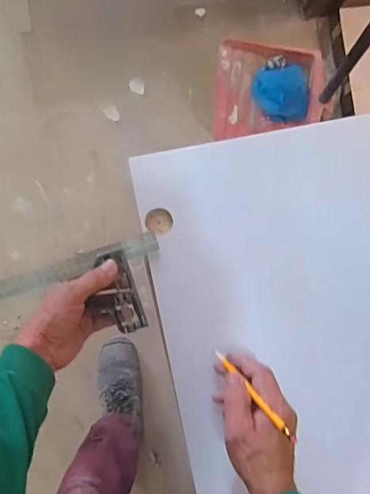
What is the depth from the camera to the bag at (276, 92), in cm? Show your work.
Edges: (277, 61), (277, 122)
Real span parallel to the image plane ≈ 16.4 cm
Span in the image = 122 - 61 = 61 px
Focal length ≈ 430 px
Distance from the camera = focal length × real span / span in the image = 430 × 16.4 / 61 = 115.6 cm
